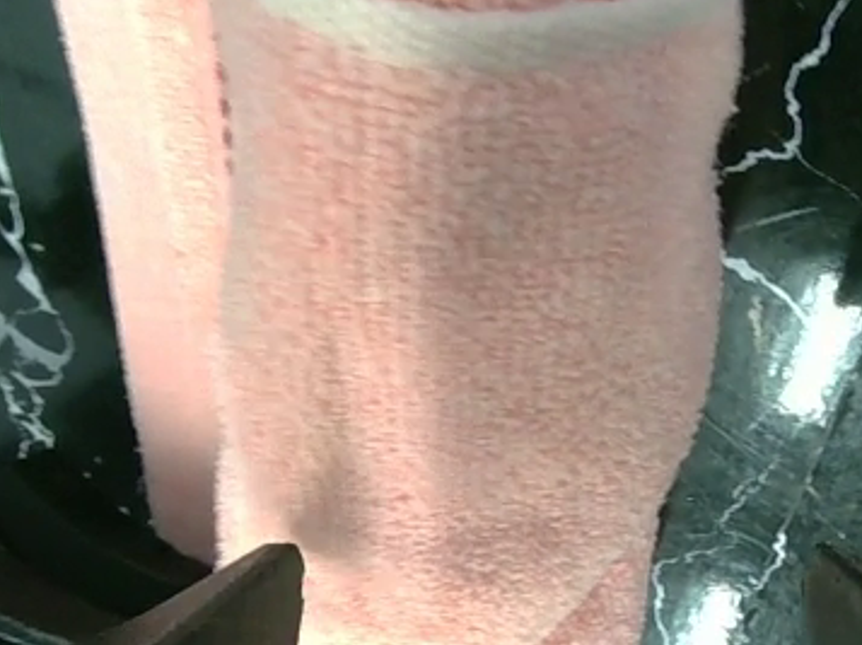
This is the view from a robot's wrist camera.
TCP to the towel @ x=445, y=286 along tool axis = 1.9 centimeters
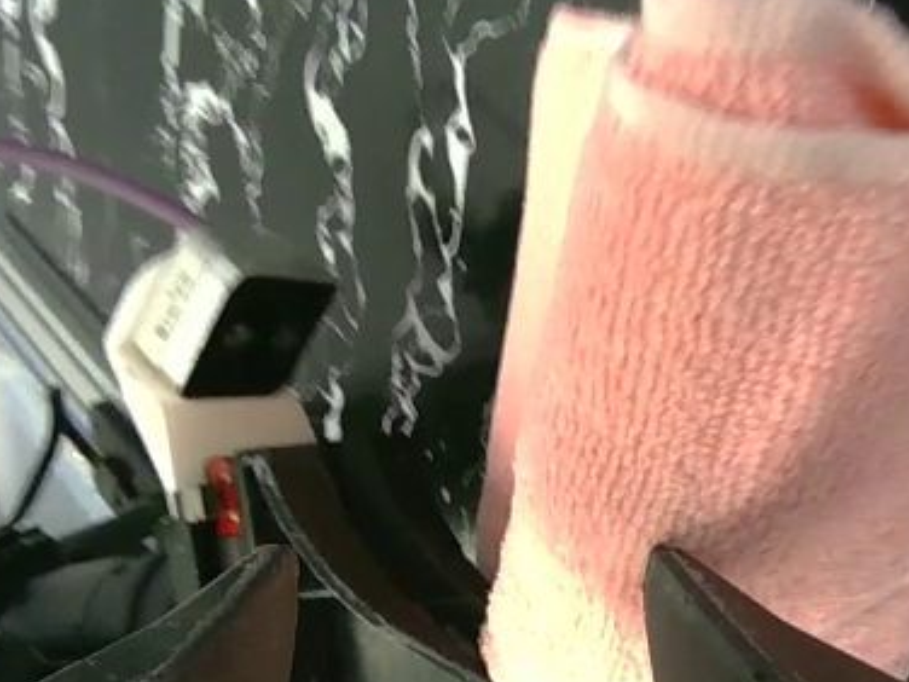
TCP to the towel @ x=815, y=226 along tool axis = 2.0 centimeters
